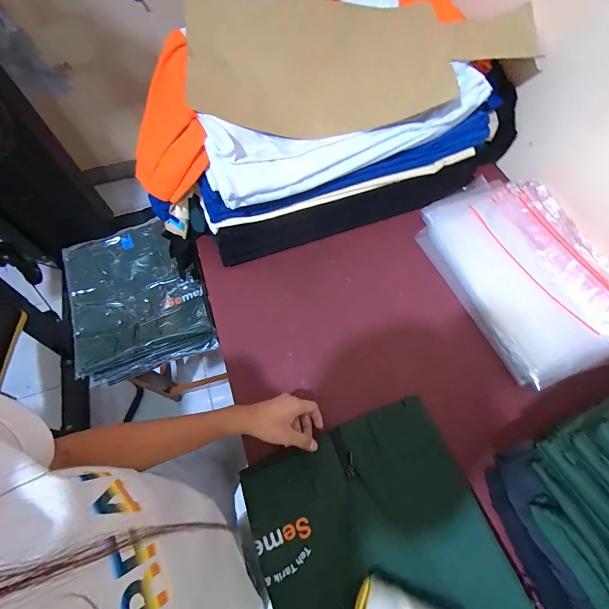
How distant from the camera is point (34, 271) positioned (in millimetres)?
1195

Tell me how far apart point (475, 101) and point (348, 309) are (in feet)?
1.346

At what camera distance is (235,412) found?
408mm

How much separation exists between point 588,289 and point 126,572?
0.679 m

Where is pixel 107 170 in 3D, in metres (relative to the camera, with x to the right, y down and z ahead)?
(-0.996, -0.677, 1.698)

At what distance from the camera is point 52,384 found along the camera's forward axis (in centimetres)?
127.0

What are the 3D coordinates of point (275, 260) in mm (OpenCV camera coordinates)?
(-54, -80, 613)

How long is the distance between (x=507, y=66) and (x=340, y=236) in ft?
1.432

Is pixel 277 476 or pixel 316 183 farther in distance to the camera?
pixel 316 183

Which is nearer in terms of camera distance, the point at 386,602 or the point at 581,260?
the point at 386,602

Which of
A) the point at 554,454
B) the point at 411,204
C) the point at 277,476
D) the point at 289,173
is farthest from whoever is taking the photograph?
the point at 411,204

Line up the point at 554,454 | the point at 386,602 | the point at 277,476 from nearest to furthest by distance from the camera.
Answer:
the point at 554,454, the point at 386,602, the point at 277,476

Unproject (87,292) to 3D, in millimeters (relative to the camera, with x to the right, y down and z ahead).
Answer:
(-492, -26, 763)

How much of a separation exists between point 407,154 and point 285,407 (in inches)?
19.14

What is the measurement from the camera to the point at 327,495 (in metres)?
0.454

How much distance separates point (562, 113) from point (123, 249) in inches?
37.04

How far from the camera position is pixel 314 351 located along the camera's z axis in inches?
21.54

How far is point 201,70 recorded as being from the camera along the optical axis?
0.555 m

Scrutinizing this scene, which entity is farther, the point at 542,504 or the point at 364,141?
the point at 364,141

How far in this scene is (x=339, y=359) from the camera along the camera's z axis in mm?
544

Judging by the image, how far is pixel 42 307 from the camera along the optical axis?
1.373 m

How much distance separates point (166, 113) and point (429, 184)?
51.8cm

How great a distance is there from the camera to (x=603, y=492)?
0.933 ft
